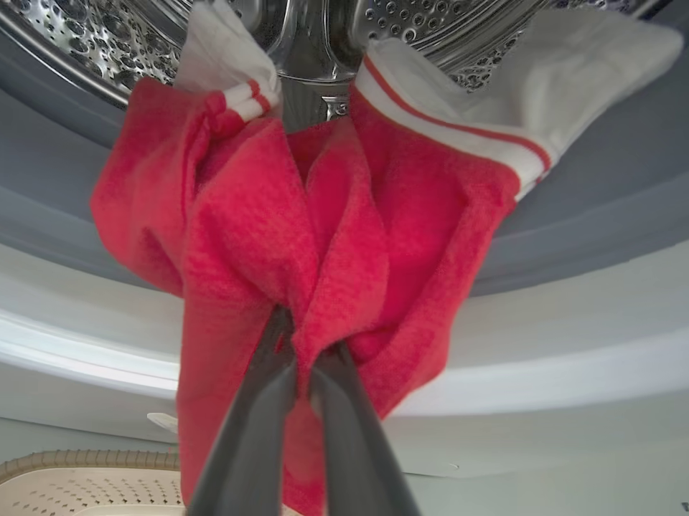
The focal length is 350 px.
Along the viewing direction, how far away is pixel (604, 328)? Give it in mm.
128

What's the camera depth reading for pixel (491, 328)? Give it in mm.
134

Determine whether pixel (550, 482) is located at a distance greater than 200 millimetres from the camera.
yes

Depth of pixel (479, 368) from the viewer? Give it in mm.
154

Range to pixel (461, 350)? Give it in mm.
148

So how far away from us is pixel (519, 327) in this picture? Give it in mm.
132

